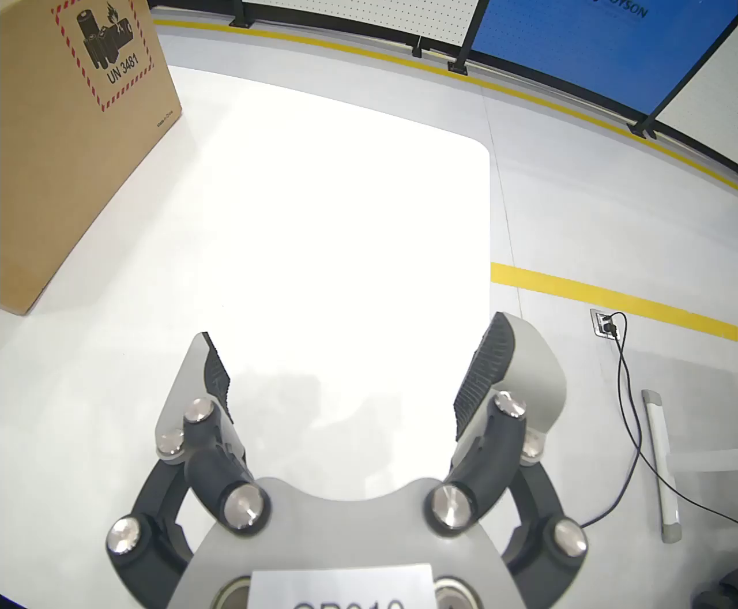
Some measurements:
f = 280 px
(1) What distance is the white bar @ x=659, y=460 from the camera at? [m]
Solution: 0.802
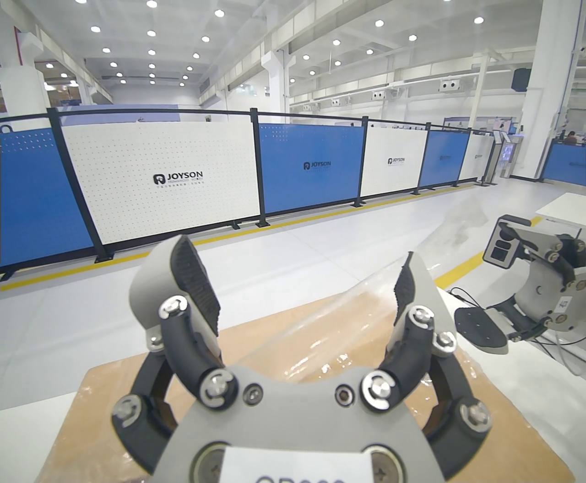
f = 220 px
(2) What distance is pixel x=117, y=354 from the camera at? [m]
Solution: 1.029
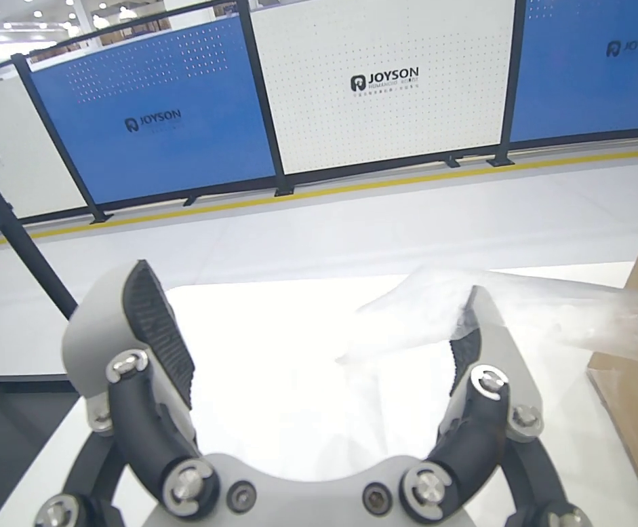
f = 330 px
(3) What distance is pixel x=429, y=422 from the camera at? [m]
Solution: 0.226
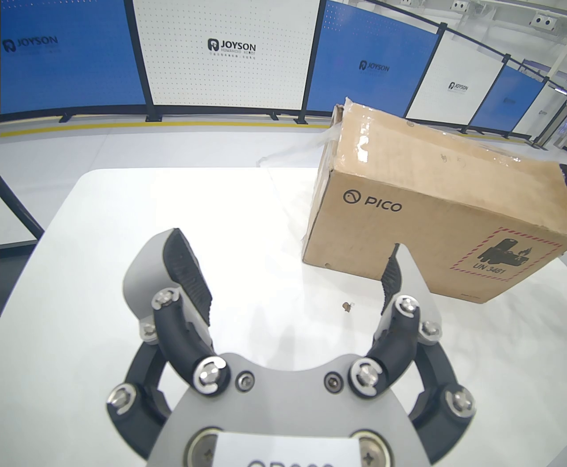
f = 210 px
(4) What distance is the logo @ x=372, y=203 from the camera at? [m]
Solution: 0.219
